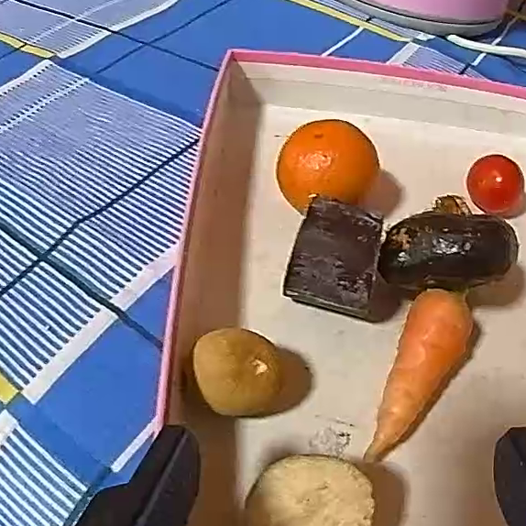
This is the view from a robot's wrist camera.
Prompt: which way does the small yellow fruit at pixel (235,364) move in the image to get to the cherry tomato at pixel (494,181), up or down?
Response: Up

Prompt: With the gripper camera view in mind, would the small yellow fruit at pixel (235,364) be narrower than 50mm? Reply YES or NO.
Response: YES

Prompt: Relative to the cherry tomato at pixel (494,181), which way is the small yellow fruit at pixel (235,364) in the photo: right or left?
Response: Left

